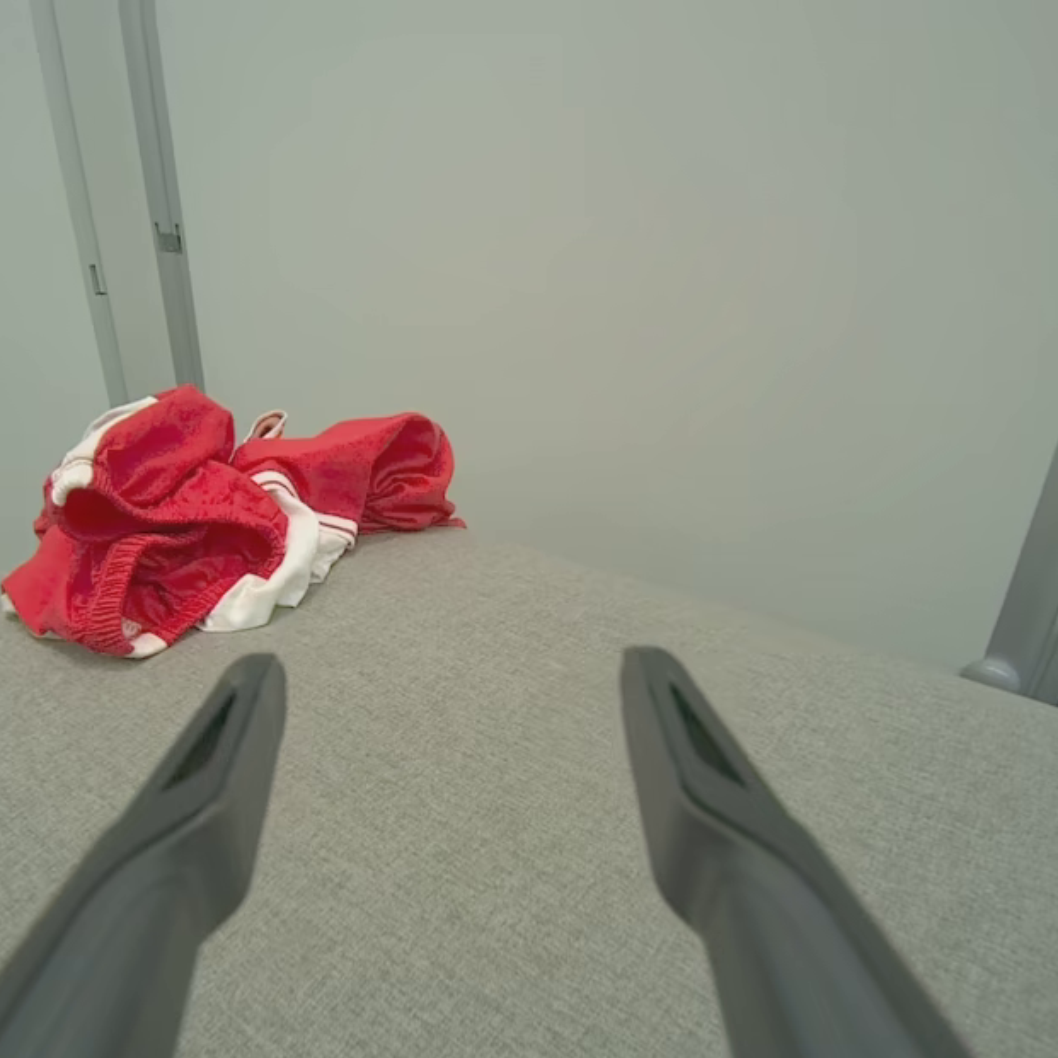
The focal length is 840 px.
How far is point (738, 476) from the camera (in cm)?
70.4
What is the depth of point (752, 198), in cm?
61.9
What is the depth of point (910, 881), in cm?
26.0
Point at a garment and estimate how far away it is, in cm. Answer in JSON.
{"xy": [196, 529], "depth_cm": 42.5}
